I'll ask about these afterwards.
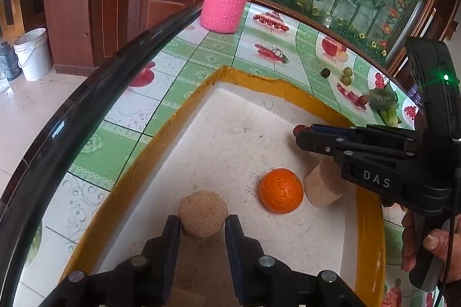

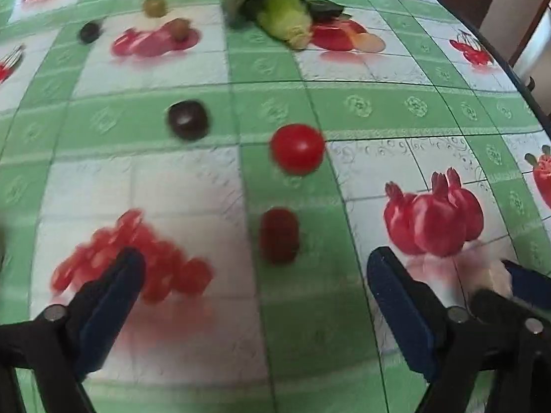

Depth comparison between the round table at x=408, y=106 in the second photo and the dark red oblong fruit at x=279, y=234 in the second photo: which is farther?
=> The round table
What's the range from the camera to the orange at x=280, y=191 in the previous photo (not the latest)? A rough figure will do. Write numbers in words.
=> Six inches
